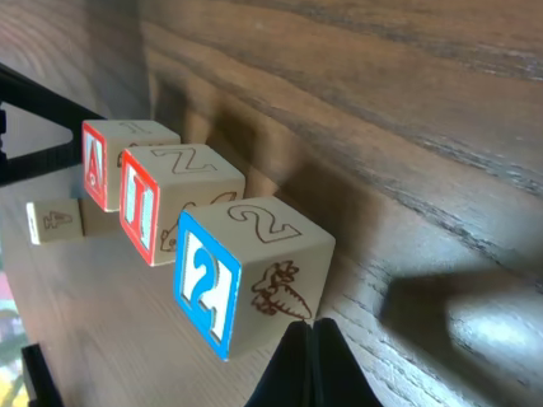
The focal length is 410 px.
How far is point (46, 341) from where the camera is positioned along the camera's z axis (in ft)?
1.765

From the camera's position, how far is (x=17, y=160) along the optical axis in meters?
0.189

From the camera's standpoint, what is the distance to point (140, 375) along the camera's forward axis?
0.258 meters

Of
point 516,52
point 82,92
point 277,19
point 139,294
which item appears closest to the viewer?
point 516,52

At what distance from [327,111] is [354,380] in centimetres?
6.6

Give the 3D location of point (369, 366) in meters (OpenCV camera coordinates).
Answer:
(0.025, 0.042, 0.105)

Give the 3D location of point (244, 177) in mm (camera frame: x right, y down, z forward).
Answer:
(-9, -9, 138)

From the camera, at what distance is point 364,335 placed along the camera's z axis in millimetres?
105

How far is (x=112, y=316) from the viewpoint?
28.9cm

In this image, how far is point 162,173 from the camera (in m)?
0.127

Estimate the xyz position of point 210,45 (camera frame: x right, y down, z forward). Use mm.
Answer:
(-21, -55, 146)

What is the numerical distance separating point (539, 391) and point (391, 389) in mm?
37

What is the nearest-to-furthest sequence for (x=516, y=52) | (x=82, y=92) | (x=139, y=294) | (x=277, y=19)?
(x=516, y=52)
(x=277, y=19)
(x=139, y=294)
(x=82, y=92)

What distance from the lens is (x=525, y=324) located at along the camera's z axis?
7.2cm

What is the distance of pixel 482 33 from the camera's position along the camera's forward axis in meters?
0.072

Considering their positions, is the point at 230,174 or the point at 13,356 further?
the point at 13,356

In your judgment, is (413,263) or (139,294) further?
(139,294)

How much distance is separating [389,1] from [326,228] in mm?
57

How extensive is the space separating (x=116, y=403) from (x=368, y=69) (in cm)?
31.1

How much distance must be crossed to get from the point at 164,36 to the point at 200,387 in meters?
0.153

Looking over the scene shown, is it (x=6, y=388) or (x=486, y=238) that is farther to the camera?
(x=6, y=388)

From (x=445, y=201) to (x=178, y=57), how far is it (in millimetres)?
123

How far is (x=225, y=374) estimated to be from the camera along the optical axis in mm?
169
